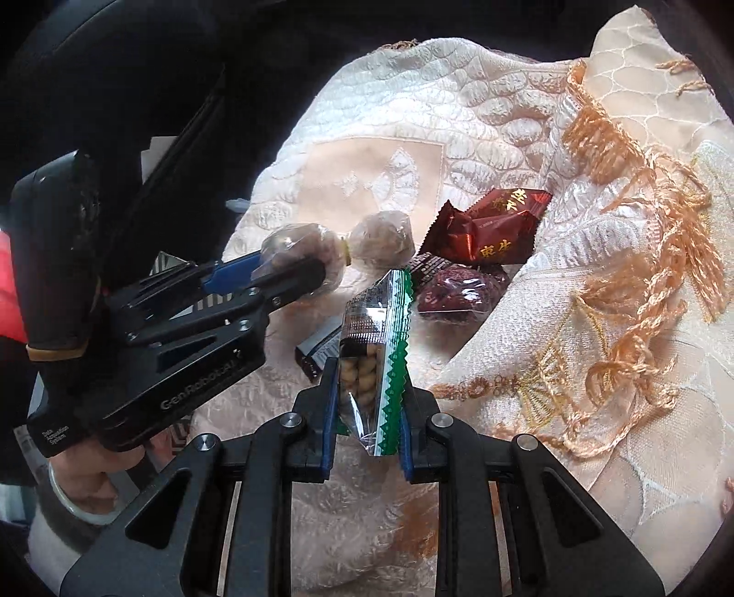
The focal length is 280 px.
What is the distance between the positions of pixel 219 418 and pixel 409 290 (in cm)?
19.8

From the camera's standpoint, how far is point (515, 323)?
10.7 cm

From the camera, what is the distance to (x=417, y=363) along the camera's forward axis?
0.555ft

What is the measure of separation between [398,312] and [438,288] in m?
0.069

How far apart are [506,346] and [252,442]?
0.334 feet

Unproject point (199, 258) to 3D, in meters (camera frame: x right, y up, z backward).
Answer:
(-0.310, 0.078, -0.464)

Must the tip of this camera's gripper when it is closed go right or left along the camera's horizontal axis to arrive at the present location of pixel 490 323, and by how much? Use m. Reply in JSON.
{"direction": "right", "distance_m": 0.055}

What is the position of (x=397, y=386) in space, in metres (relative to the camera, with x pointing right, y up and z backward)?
(0.011, -0.028, -0.088)

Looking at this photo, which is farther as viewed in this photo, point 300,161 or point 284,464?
point 300,161

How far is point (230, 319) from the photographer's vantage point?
0.109m

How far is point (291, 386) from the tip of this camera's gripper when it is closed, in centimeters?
7.8

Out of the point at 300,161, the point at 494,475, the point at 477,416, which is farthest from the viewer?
the point at 300,161

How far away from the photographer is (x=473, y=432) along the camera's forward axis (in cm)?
7.1

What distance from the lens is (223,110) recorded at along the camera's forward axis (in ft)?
1.274

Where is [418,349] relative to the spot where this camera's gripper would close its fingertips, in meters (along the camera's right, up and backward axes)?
(0.034, 0.005, -0.047)

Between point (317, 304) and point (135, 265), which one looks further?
point (135, 265)

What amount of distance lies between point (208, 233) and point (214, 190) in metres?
0.084

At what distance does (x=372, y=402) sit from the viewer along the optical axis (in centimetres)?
9.2

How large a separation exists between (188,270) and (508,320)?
0.180 m

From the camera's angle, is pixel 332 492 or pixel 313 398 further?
pixel 332 492

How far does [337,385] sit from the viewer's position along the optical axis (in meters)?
0.099

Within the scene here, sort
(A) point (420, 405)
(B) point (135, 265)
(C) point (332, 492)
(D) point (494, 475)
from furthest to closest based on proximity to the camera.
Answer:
(B) point (135, 265) > (C) point (332, 492) > (A) point (420, 405) > (D) point (494, 475)

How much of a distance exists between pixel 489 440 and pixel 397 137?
250 millimetres

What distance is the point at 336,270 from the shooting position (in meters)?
0.150

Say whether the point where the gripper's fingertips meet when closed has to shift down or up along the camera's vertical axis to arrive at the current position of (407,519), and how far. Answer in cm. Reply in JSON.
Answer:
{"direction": "down", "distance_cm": 7.5}

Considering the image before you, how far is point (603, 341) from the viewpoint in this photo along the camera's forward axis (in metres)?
0.076

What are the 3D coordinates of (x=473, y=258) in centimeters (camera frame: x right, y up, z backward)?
(7.5, 2.8, -18.2)
